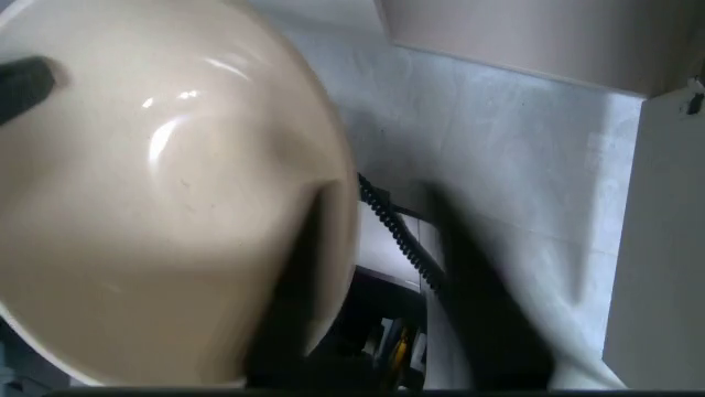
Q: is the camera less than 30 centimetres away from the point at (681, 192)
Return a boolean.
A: false
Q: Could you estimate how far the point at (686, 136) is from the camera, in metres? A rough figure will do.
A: 0.43 metres
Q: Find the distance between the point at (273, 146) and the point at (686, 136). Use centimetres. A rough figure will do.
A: 51 centimetres
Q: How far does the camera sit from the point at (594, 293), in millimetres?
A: 662 millimetres
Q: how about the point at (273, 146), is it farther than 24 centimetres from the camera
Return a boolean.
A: false
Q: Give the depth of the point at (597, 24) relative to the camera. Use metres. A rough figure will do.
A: 0.53 metres
